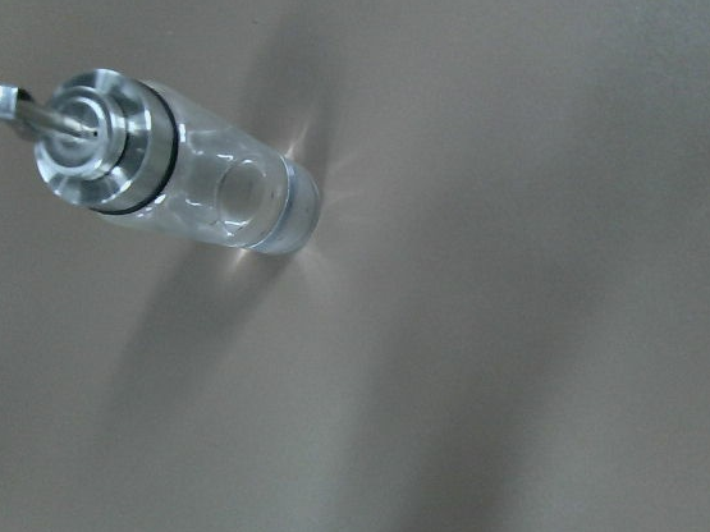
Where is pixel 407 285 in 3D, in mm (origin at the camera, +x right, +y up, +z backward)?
(31, -12, -351)

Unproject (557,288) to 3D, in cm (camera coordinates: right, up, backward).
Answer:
(11.2, -1.2, -32.8)

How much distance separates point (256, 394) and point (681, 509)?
0.248 meters

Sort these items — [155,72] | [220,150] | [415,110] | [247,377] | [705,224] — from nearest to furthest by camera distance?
[220,150] < [705,224] < [415,110] < [247,377] < [155,72]

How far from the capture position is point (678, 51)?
12.43 inches

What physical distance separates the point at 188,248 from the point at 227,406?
106 mm

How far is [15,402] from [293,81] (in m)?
0.300

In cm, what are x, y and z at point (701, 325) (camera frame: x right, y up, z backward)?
(18.2, -3.1, -30.7)

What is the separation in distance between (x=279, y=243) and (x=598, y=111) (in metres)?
0.192

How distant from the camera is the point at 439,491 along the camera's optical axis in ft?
1.117

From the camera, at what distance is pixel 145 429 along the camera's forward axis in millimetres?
395

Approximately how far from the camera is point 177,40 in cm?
40.0

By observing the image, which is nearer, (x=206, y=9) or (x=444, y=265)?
(x=444, y=265)

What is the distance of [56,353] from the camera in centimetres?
41.6

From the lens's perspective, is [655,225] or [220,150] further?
[655,225]

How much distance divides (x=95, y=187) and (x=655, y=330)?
0.918 ft

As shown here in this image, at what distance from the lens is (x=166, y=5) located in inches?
15.86

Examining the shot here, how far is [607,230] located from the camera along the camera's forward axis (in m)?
0.322

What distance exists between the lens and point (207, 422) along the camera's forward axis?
38.3cm

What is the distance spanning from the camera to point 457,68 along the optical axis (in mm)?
347

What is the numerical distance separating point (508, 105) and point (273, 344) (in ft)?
0.660

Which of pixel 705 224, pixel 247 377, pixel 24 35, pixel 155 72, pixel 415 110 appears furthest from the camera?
pixel 24 35

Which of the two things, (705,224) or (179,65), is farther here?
(179,65)
